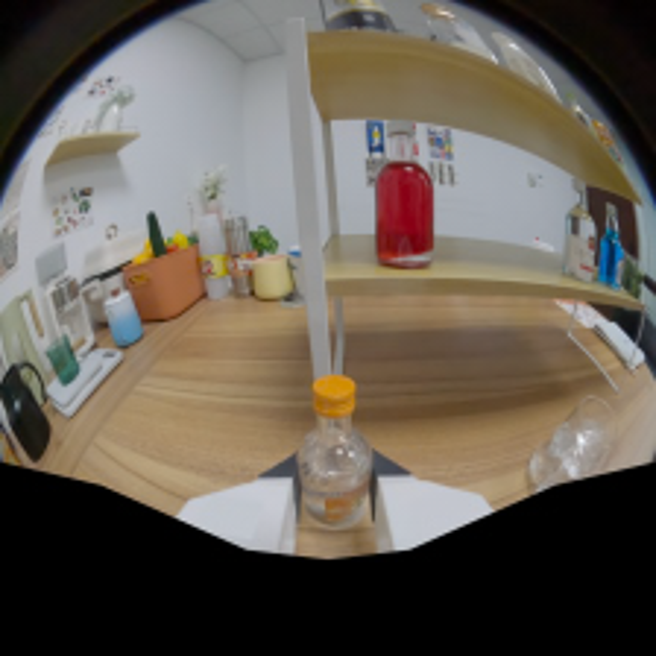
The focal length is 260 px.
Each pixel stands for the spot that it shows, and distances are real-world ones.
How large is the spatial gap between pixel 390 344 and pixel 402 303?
0.554 feet

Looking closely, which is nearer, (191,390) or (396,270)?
(396,270)

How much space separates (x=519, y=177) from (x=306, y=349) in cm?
241.2

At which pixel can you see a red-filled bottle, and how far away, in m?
[405,209], 0.131 m

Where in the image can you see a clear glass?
(575, 443)

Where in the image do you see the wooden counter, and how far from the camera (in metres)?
(440, 382), 0.287 metres

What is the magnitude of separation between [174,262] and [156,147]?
0.78 m

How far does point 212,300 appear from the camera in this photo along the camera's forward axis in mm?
617

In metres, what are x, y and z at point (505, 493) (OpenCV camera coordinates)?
(0.151, 0.140, 0.141)

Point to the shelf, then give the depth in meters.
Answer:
(440, 267), 0.152 meters

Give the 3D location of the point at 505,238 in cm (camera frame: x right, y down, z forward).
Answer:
(151.9, -78.4, 170.0)

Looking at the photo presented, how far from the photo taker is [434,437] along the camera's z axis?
21.6cm

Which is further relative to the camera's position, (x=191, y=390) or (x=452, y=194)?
(x=452, y=194)

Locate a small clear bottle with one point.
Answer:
[335,467]

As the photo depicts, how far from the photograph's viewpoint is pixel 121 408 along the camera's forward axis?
0.26 m

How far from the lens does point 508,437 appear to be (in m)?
0.19

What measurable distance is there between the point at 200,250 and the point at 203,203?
860 millimetres

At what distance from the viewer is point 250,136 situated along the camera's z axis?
4.945ft

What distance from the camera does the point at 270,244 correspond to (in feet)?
4.16

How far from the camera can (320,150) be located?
1.58 metres

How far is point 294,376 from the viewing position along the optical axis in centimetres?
32.2

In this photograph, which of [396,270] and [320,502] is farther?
[396,270]

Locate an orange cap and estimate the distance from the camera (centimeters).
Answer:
[335, 393], 9.2 centimeters
